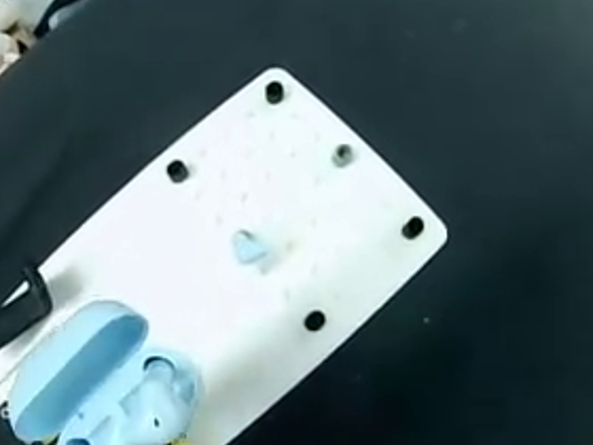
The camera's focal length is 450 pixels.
Depth reading at the spot at (346, 187)? Roughly is fine.
Approx. 27 centimetres
Is the loose pale-blue earbud located at (250, 248) more than 30 centimetres from where the picture was taken?
No
What's the depth of the spot at (589, 191) in this frame? Roughly is fine.
Approx. 29 centimetres
Say how far the spot at (322, 401) is from the spot at (589, 191). Roughly is fine.
Approx. 25 centimetres
how far is the loose pale-blue earbud located at (250, 248) from the spot at (157, 104) in real life
Roughly is fine.
Approx. 14 centimetres
70 centimetres — is the spot at (172, 143) closer than that to the camera?
Yes
Between the spot at (172, 143) and the spot at (301, 92), what's the distance? Roughly is fine.
Approx. 9 centimetres
How far do you reckon the spot at (278, 306) is from the spot at (346, 187)? Roughly is fine.
Approx. 8 centimetres
